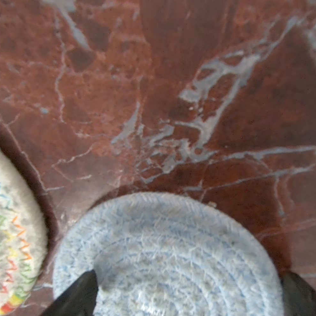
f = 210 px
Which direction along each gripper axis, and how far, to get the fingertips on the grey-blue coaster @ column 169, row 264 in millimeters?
left: 8 mm; up: 8 mm; forward: 1 mm
